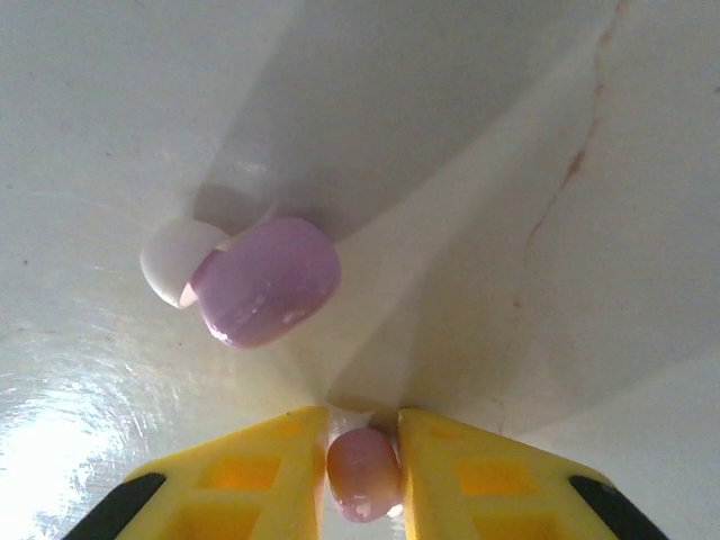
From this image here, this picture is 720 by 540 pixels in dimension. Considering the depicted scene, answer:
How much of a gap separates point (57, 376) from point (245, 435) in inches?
1.97

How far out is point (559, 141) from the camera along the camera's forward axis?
0.051 meters

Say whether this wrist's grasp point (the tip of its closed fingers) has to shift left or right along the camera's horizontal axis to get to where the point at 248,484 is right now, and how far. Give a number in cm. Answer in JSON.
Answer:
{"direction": "left", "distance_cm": 1.9}

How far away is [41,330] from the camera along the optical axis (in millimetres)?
85

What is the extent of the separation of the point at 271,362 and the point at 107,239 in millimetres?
35

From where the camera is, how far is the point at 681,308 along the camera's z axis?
0.210ft

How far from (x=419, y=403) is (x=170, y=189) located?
0.193 feet

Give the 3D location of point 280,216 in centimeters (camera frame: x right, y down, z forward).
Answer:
(-1.1, -0.7, 6.3)

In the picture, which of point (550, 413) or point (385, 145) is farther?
point (550, 413)

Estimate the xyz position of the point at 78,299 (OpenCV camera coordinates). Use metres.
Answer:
(-0.050, 0.006, 0.079)

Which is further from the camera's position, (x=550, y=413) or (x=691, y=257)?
(x=550, y=413)

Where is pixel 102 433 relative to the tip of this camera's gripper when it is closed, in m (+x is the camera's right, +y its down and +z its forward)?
(-0.065, 0.007, 0.015)

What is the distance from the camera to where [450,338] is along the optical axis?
0.242 ft

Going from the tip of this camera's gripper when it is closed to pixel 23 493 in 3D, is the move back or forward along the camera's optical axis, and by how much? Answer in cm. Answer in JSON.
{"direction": "forward", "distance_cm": 4.6}

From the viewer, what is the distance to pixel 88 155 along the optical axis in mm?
60

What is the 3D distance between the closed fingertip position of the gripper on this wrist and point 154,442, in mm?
54

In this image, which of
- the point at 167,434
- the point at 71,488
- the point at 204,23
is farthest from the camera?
the point at 71,488

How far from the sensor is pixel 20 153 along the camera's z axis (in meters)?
0.061

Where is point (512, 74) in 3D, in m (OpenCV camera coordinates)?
(0.017, -0.021, 0.048)

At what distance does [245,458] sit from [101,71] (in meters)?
0.059

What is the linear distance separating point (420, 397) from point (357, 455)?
0.055 feet

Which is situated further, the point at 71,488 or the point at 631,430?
the point at 71,488

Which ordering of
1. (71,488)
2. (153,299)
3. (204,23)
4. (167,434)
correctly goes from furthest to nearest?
1. (71,488)
2. (167,434)
3. (153,299)
4. (204,23)

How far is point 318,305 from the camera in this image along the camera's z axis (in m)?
0.060

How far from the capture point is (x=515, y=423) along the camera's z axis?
0.086 metres

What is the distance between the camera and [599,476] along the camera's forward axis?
0.064m

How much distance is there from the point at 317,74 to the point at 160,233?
3.1 cm
